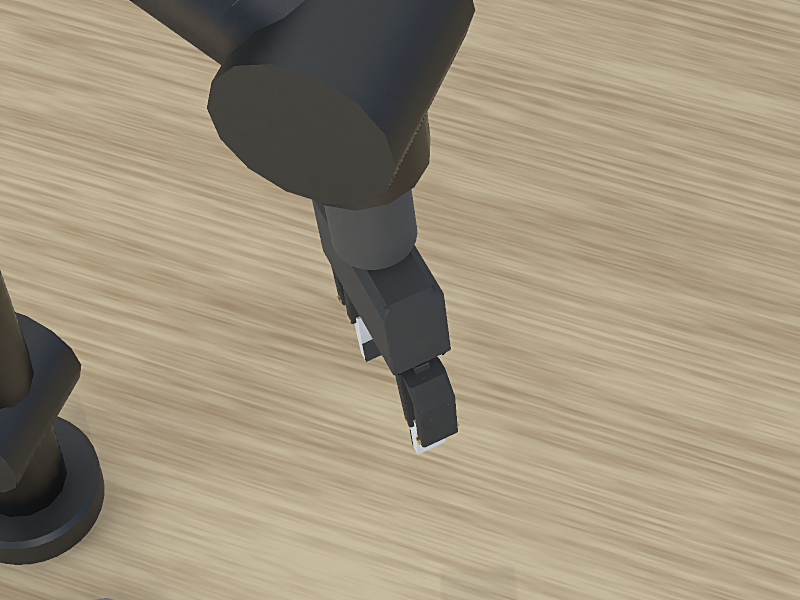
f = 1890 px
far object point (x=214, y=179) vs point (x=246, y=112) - Point (x=214, y=179).
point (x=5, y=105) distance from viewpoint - 169 centimeters.
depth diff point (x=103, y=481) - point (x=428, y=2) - 63 centimeters.
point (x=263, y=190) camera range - 164 centimeters.
